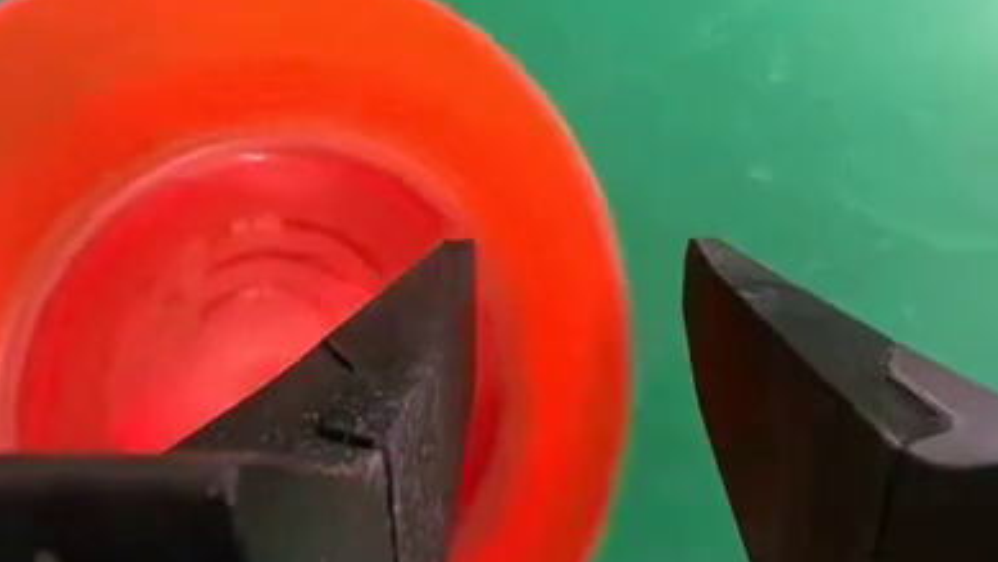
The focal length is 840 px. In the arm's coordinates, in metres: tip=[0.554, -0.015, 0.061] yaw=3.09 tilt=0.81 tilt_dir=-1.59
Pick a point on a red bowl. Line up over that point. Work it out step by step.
Red bowl: at (147, 173)
Going straight down, the gripper lands at: (592, 366)
Offset right in the image ≈ -0.079 m
Offset up in the image ≈ 0.032 m
Image right, in the arm's axes = (cos(yaw), sin(yaw)) = (cos(3.09), sin(3.09)) = (-0.999, 0.052)
Image up, in the arm's axes = (-sin(yaw), cos(yaw)) = (-0.052, -0.999)
Move = offset right · image right + offset up · image up = -0.079 · (-0.999, 0.052) + 0.032 · (-0.052, -0.999) = (0.077, -0.036) m
New position = tip + move = (0.554, -0.015) + (0.077, -0.036) = (0.631, -0.051) m
Length of the move = √(0.077² + (-0.036)²) = 0.085 m
Lined up to begin with (within 0.02 m)? 0.085 ≥ 0.02, so no
